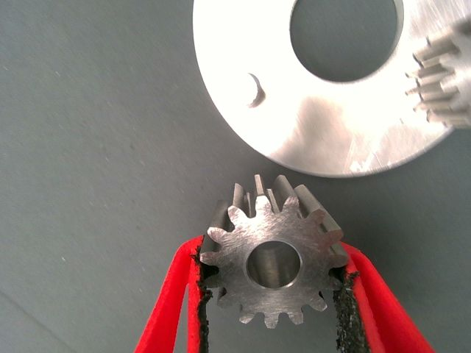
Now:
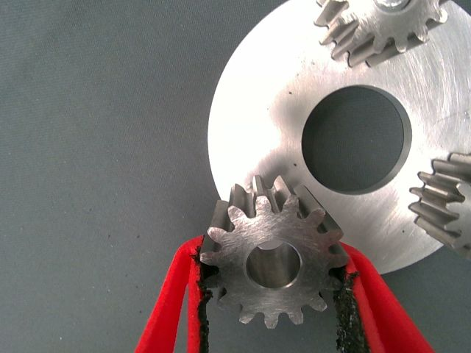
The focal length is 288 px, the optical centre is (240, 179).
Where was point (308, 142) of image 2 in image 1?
[297, 34]
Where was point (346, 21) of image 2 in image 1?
out of view
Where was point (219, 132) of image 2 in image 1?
[205, 24]
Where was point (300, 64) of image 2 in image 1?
out of view
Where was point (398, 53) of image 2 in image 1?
out of view
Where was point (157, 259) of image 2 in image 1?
[151, 170]
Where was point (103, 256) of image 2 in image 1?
[98, 169]
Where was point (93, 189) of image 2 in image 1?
[86, 99]
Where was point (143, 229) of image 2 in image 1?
[136, 138]
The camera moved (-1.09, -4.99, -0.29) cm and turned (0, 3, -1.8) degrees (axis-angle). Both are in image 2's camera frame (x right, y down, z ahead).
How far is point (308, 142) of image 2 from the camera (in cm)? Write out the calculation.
Match in image 1: (297, 34)
Lens distortion: small
Without the rotation = (297, 34) rotated by (0, -3, 1.8) degrees = (286, 37)
Parallax in y = 37 − 142 = -105 px
Pixels from centre = 37 − 179 = -142 px
Depth = (focal length × move down − pixels from centre × move ahead) ÷ parallax = (288 × (-4.99) − (-142) × (-0.29)) ÷ (-105) = (-1437.12 − 41.18) ÷ (-105) = -1478.3 ÷ (-105) = 14.1 cm
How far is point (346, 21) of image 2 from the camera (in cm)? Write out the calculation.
Match in image 1: out of view, so can't triangulate
Depth ≈ 9.9 cm
